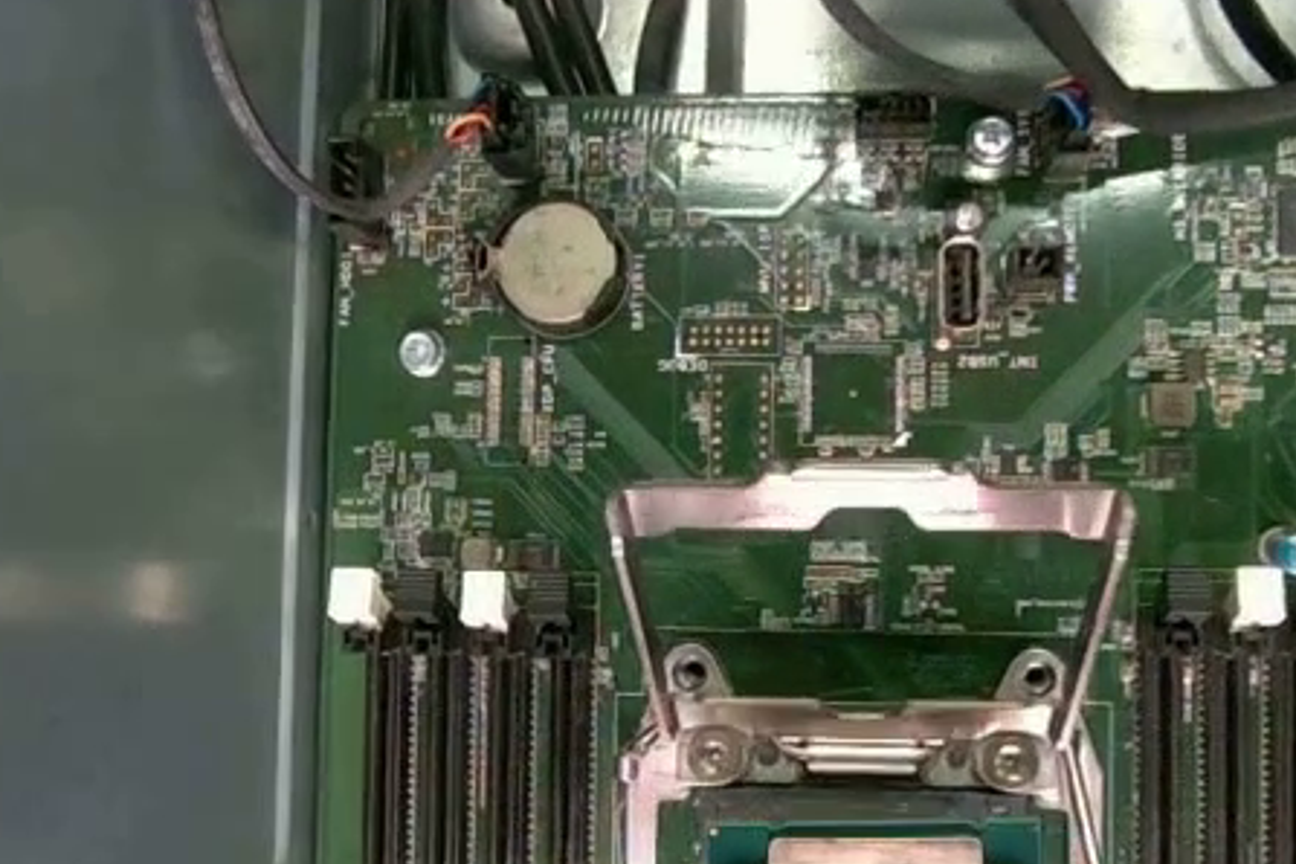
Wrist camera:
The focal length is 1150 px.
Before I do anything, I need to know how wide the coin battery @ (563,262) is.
0.9 in wide.

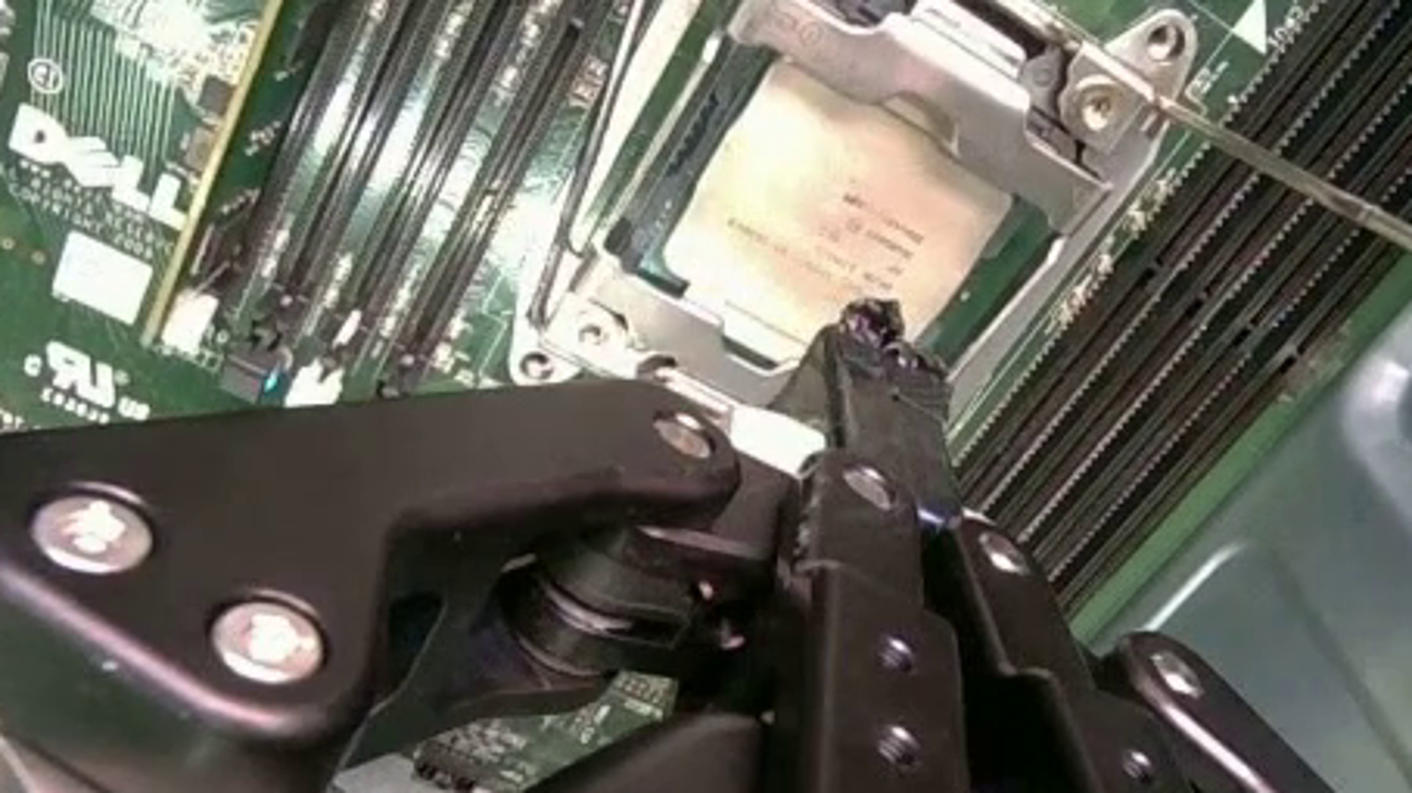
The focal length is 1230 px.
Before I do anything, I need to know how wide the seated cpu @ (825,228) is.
1.6 in wide.

